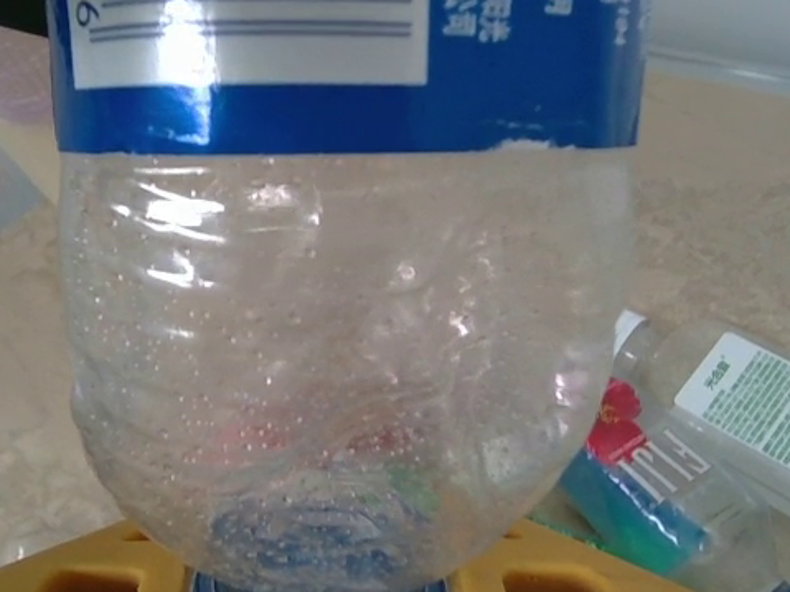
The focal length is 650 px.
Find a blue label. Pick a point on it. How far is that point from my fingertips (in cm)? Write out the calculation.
Where the fingertips would meet: pixel (324, 535), depth ≈ 9.4 cm
Blue label: pixel (218, 32), depth ≈ 5.5 cm
Forward = object depth − fingertip depth = 5.5 − 9.4 = -3.9 cm
Right of the fingertips ≈ -0.9 cm
Down from the fingertips ≈ -5.7 cm
Total distance = √(forward² + right² + down²) = √((-3.9)² + (-0.9)² + (-5.7)²) = 7.0 cm
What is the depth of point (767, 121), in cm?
45.8
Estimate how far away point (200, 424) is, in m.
0.062
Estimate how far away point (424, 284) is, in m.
0.061
